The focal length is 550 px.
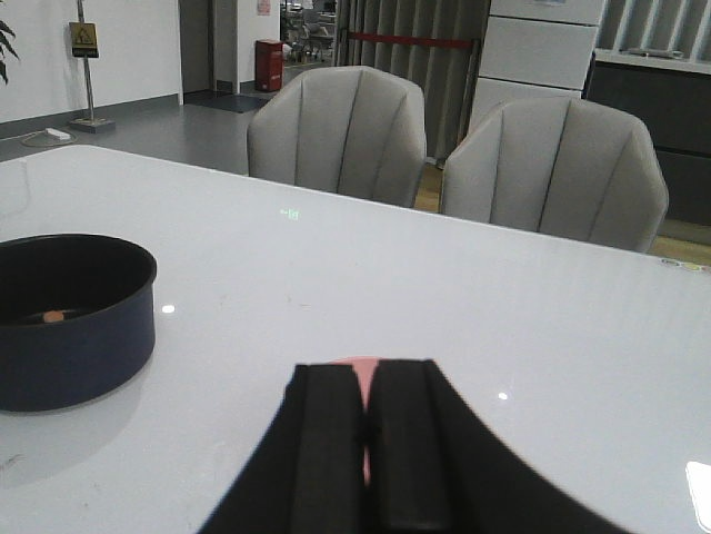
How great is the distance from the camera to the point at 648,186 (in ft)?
3.73

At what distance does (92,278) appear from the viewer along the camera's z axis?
1.844 ft

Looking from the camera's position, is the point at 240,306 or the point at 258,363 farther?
the point at 240,306

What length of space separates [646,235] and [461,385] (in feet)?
2.69

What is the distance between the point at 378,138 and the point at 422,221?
562 millimetres

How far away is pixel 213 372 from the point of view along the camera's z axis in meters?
0.50

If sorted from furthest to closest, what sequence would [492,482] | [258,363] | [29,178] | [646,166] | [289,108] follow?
[289,108] > [646,166] > [29,178] > [258,363] > [492,482]

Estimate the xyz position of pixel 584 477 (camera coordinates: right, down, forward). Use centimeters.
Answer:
(18.0, 17.3, 42.7)

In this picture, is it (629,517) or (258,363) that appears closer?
(629,517)

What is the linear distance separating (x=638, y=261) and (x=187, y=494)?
71.5cm

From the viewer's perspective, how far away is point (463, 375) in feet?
1.75

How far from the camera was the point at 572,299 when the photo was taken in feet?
2.29

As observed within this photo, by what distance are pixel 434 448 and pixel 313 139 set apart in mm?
1422

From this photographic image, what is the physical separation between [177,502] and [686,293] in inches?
26.98

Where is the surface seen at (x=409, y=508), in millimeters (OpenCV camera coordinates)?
(8, 36, 78)

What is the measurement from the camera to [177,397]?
0.47 metres

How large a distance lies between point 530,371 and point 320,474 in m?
0.51

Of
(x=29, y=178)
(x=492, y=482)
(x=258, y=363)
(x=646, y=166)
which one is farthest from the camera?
(x=646, y=166)

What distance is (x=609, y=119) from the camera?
49.01 inches

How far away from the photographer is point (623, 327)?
645mm

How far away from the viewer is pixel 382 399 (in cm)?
10.2

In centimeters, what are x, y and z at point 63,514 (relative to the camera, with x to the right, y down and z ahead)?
(-18.7, 16.9, 35.8)

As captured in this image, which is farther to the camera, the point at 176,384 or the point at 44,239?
the point at 44,239
